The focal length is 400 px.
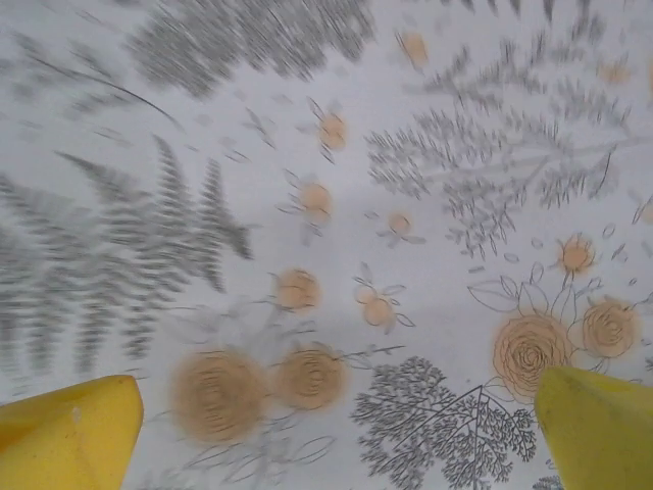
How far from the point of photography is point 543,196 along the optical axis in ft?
0.652

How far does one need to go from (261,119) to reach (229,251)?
0.065 meters

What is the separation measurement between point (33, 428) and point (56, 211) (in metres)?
0.138

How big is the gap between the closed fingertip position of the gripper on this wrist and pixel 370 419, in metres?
0.096

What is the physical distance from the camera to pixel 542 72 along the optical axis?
0.208 metres

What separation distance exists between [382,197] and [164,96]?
0.114 metres

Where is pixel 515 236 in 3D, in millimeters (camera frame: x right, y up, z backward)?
(91, 5, -195)

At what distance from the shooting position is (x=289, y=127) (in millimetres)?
192

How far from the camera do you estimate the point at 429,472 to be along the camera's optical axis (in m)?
0.177

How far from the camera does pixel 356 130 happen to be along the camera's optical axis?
194mm

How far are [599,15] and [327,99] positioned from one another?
0.159 m

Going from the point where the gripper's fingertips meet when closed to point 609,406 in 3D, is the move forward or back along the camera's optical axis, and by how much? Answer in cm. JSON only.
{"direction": "back", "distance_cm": 2.4}

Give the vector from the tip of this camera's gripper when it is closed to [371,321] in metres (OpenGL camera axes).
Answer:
(0.018, 0.000, -0.090)

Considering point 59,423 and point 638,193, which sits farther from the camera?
point 638,193

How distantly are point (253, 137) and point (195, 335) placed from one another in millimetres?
95

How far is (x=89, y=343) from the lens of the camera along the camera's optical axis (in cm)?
17.1

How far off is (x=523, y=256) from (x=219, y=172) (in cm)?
15.2

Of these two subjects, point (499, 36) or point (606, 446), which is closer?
point (606, 446)

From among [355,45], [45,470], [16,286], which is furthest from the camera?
[355,45]

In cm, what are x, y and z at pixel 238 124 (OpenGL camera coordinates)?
(-4.4, 5.8, -19.0)

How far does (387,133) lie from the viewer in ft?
0.642

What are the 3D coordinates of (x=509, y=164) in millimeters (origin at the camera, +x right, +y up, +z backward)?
(91, 41, -199)

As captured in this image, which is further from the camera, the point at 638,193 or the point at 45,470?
the point at 638,193

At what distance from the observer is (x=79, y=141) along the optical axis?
0.597ft

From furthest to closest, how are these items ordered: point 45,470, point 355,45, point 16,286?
point 355,45 > point 16,286 > point 45,470

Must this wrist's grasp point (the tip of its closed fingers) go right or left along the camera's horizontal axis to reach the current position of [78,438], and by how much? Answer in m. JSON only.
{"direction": "left", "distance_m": 0.049}

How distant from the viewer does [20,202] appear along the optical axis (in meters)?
0.176
